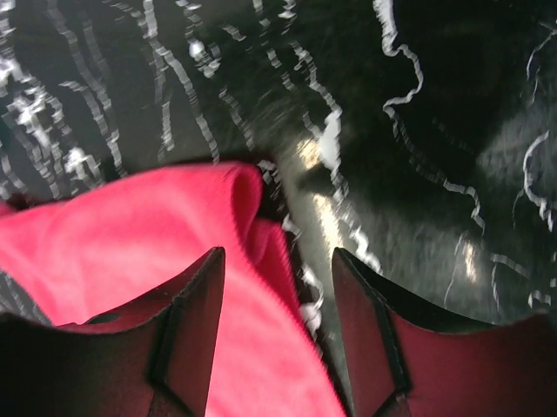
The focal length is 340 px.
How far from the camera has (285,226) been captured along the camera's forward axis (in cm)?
19.5

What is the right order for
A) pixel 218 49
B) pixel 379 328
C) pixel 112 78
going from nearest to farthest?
pixel 379 328, pixel 218 49, pixel 112 78

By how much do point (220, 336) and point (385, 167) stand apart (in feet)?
0.537

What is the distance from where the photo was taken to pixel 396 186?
16.0 centimetres

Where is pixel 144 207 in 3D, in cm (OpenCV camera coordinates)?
(-8.8, -0.3, 21.6)

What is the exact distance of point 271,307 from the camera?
198 mm

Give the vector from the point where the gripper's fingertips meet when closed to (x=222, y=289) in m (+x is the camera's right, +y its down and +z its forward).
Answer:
(-0.023, 0.013, -0.007)

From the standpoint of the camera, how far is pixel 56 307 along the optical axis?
319mm

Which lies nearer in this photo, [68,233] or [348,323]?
[348,323]

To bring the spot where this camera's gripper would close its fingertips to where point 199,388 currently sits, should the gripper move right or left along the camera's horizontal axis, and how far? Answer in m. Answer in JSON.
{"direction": "left", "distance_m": 0.023}

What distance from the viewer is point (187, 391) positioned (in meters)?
0.090

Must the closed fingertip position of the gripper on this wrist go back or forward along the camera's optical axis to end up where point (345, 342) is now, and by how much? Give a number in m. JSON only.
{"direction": "back", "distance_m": 0.026}

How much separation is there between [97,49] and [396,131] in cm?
18.0

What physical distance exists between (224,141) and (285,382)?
0.547 ft

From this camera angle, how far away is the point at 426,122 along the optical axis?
145 millimetres

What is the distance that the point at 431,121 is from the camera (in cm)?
14.4

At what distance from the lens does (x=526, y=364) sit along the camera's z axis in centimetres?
3.7

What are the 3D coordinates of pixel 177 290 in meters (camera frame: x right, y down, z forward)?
(-0.029, 0.022, 0.096)

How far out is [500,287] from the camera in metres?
0.159

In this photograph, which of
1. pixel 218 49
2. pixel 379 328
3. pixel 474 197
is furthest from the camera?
pixel 218 49

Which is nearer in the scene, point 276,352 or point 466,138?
point 466,138

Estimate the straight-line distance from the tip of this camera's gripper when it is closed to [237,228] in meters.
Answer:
0.033

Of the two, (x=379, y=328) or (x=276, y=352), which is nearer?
(x=379, y=328)

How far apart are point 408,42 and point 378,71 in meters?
0.016

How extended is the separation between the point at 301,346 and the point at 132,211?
0.138 m

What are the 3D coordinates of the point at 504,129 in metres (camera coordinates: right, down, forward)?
(0.089, -0.033, 0.135)

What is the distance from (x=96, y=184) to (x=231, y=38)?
153mm
